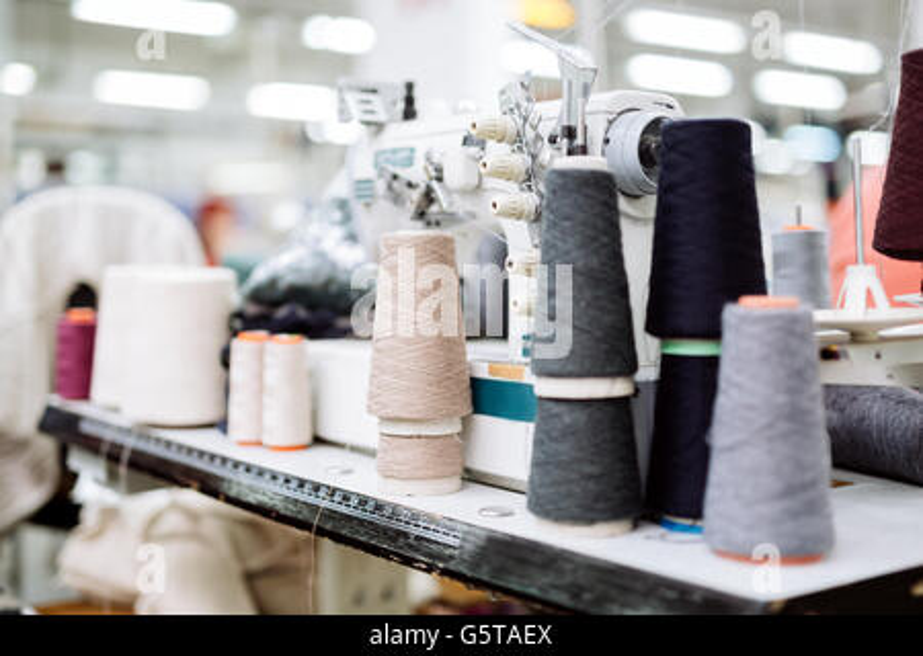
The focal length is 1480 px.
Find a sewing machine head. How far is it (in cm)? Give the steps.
Pixel: (509, 173)
Edge pixels: (349, 173), (657, 173)
Apparent span = 657 − 349 = 308 px
True span ≈ 26.4 cm
Distance = focal length × true span ÷ apparent span = 1480 × 26.4 ÷ 308 = 126.9 cm
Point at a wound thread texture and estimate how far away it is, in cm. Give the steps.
Pixel: (770, 439)
Edge pixels: (768, 308), (770, 548)
Apparent span = √((770 − 768)² + (548 − 308)²) = 240 px
True span ≈ 16.2 cm
Distance = focal length × true span ÷ apparent span = 1480 × 16.2 ÷ 240 = 99.9 cm
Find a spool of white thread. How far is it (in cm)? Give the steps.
Pixel: (177, 345)
Edge pixels: (167, 425), (187, 267)
Apparent span = √((187 − 167)² + (425 − 267)²) = 159 px
True span ≈ 16.8 cm
Distance = focal length × true span ÷ apparent span = 1480 × 16.8 ÷ 159 = 156.4 cm
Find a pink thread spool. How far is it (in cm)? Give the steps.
Pixel: (74, 353)
Edge pixels: (70, 398), (78, 308)
Apparent span = √((78 − 70)² + (398 − 308)²) = 90 px
True span ≈ 11.0 cm
Distance = focal length × true span ÷ apparent span = 1480 × 11.0 ÷ 90 = 180.9 cm
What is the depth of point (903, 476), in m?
1.23
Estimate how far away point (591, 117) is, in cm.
122.2
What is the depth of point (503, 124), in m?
1.24
